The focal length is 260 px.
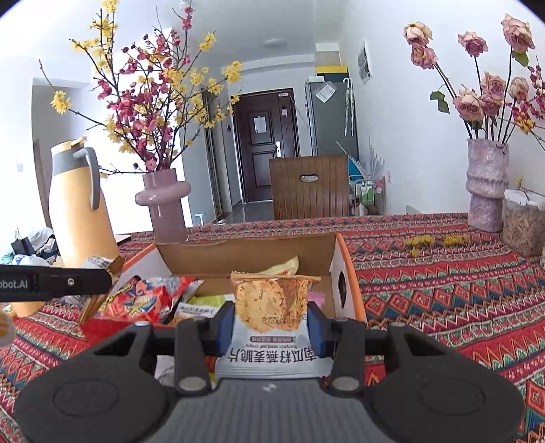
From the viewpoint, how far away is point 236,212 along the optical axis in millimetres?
4340

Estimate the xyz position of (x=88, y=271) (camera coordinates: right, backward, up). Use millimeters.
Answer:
(-109, -124, -27)

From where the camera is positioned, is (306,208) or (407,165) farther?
(407,165)

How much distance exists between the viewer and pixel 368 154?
248.8 centimetres

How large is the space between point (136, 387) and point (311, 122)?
3.273m

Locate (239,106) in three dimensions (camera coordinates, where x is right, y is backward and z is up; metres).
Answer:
(-0.618, -4.546, 2.183)

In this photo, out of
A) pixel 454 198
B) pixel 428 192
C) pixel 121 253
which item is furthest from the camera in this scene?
pixel 428 192

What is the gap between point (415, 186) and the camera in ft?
4.509

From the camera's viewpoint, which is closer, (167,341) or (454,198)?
(167,341)

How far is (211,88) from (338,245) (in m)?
0.458

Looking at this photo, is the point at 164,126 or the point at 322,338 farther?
the point at 164,126

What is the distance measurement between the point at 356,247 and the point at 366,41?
2170 mm

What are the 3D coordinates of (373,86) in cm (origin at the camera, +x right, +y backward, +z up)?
(86.4, -192.7, 118.7)

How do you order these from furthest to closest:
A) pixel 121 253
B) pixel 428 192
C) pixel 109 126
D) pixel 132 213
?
pixel 132 213, pixel 428 192, pixel 121 253, pixel 109 126

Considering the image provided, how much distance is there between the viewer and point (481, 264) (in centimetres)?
36.6

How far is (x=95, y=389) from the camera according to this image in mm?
41

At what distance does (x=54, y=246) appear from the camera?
1.759 m

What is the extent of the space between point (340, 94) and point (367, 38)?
1.109 m

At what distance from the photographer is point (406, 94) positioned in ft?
4.189

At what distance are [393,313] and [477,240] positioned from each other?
0.380 metres

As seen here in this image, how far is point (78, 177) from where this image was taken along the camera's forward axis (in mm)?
415

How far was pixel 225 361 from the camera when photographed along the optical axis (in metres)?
0.100

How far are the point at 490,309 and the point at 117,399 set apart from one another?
0.402 metres
